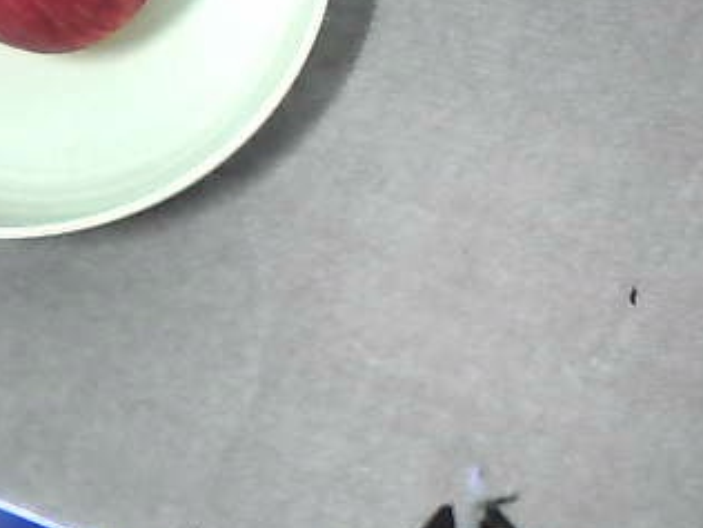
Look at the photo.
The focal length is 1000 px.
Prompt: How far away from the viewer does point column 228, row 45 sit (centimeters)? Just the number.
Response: 36.8

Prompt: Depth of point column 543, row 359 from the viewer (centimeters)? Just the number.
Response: 32.1

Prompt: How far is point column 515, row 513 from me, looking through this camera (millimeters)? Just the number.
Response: 307

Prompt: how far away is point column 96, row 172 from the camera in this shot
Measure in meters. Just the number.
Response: 0.359

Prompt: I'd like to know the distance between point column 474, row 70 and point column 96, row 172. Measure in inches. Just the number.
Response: 5.3

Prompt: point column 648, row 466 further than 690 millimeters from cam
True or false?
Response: false

